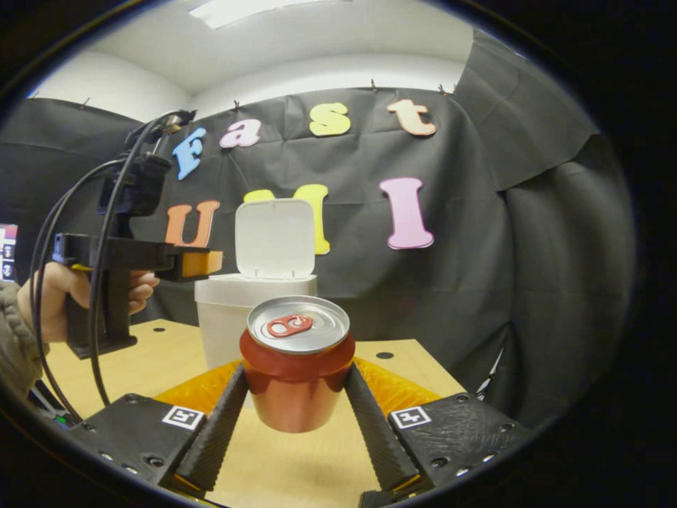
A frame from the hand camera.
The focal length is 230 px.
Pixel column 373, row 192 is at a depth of 822 mm.
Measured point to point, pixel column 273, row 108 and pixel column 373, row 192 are 799 mm apart.
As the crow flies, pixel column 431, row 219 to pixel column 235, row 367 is 797 mm.
